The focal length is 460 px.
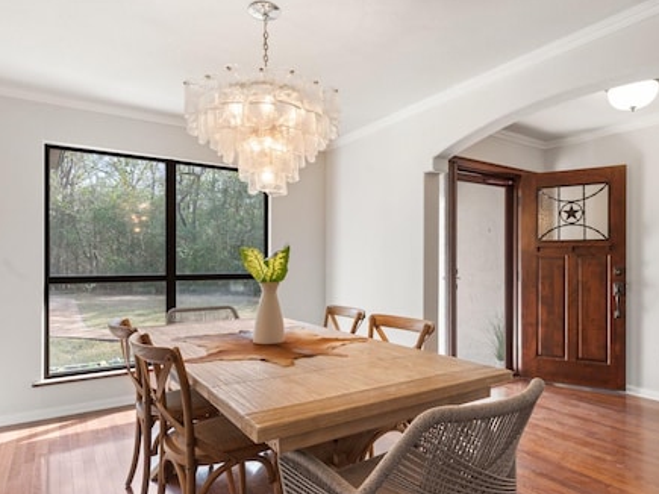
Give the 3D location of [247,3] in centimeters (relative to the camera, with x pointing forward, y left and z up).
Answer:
(224, 37, 113)

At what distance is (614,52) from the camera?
7.16ft

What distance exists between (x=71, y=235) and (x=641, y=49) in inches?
154

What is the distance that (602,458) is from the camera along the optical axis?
8.11 feet

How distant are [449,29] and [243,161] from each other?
126 centimetres

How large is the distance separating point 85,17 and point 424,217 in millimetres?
2355

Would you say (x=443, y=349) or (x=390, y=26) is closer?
(x=390, y=26)

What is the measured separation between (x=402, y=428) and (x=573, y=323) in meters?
2.49

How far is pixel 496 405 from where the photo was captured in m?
0.98

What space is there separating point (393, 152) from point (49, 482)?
312 cm

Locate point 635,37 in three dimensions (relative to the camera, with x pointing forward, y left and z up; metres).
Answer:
(2.10, -1.46, 1.00)

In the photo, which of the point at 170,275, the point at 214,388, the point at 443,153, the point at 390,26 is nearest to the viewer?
the point at 214,388

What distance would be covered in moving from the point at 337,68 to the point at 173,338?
187 centimetres

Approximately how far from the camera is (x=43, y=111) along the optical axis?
3614mm

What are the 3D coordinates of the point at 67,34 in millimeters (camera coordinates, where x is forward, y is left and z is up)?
(2652, 1382, 1130)

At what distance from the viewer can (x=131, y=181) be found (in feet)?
13.0

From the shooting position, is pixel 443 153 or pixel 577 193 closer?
pixel 443 153

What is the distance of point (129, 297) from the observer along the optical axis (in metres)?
3.90

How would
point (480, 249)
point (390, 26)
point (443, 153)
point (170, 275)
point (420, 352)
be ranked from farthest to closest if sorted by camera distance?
point (480, 249) > point (170, 275) > point (443, 153) > point (390, 26) > point (420, 352)

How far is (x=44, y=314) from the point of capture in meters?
3.60

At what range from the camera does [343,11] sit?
226 centimetres

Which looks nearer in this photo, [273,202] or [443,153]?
[443,153]

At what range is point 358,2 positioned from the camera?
218 centimetres
